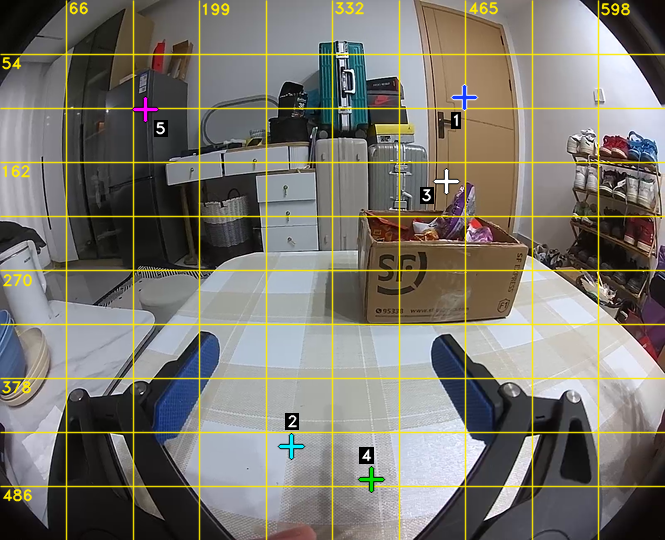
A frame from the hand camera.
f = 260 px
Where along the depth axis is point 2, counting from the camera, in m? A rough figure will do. 0.2 meters
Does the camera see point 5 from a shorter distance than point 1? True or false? true
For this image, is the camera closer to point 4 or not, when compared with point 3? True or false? true
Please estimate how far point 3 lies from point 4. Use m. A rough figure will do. 2.9 meters
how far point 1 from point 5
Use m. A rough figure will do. 3.3 meters
